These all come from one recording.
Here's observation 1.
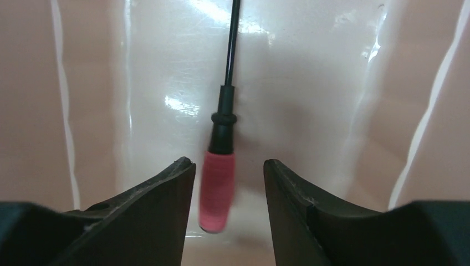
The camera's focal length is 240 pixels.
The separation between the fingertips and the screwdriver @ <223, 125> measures 0.023 m.
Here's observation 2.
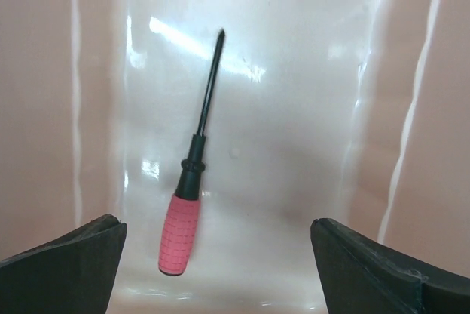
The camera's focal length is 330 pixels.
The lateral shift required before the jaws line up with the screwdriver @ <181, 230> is 0.024 m left.
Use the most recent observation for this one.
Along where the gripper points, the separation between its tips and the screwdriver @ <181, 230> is 0.032 m.
